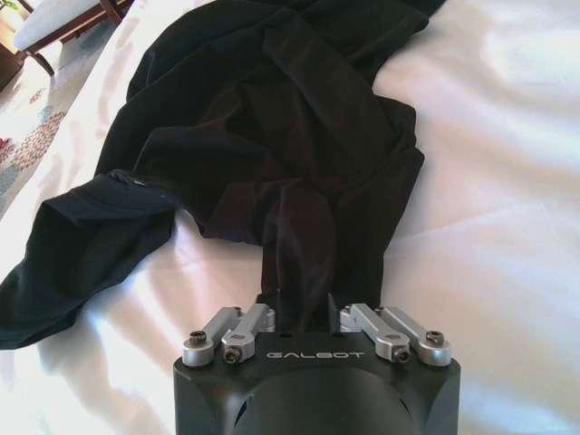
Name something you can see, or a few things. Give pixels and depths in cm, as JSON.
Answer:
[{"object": "T-shirt", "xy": [273, 136], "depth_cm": 33.5}, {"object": "white sheet", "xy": [489, 181], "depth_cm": 23.1}]

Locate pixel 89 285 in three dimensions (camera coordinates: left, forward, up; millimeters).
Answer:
(179, 321, -59)

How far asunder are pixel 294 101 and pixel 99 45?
138.61 inches

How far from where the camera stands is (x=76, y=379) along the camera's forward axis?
28.9 centimetres

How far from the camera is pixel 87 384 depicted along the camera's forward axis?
0.916 feet

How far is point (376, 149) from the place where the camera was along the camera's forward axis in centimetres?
27.9

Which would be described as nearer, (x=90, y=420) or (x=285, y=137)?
(x=90, y=420)

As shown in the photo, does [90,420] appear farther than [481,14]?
No

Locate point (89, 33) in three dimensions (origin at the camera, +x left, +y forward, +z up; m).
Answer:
(1.956, 3.498, 1.852)

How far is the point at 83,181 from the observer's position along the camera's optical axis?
1.591 feet

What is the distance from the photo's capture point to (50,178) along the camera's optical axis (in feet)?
1.75

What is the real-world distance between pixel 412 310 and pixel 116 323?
24.2cm

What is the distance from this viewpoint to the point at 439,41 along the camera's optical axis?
32.5cm

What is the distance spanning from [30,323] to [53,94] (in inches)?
135.15

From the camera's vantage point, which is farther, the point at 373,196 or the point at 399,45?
the point at 399,45

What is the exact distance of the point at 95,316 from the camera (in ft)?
1.05

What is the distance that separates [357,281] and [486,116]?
156mm

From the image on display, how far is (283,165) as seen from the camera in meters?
0.31
